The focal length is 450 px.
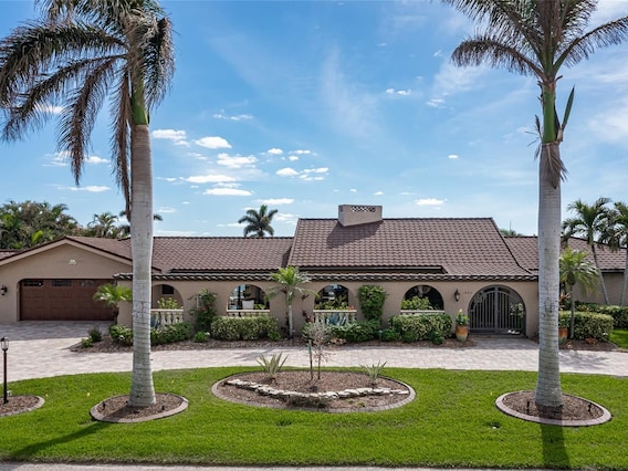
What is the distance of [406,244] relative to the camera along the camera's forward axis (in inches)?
899

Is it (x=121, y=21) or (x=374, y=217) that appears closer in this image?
(x=121, y=21)

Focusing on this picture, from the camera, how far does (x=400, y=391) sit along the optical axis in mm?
10601

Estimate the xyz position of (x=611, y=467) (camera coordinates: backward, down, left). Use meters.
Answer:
(-7.01, 3.59, -4.61)

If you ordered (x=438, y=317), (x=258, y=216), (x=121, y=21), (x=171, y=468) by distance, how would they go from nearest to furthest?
(x=171, y=468) → (x=121, y=21) → (x=438, y=317) → (x=258, y=216)

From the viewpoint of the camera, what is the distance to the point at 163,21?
8735mm

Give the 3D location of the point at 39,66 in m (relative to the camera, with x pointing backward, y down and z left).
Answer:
(-9.02, -3.36, 5.47)

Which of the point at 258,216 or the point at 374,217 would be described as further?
the point at 258,216

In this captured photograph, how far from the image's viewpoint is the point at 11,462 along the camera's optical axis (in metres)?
7.35

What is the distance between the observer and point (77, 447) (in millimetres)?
7714

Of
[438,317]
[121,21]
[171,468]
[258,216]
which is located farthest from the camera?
[258,216]

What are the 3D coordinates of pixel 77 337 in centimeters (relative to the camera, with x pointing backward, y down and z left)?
(-1880, 425, 980)

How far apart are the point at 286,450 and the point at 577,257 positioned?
1397 cm

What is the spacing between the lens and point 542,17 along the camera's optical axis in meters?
9.18

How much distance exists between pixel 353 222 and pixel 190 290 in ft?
33.2

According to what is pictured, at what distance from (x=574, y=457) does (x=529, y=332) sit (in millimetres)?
11826

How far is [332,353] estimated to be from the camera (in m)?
14.3

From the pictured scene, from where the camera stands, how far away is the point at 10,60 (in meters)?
8.62

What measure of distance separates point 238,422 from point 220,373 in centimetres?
391

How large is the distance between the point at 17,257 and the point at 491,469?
23215 millimetres

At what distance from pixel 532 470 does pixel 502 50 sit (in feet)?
28.3

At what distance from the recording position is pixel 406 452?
7452mm

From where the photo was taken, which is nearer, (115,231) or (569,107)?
(569,107)
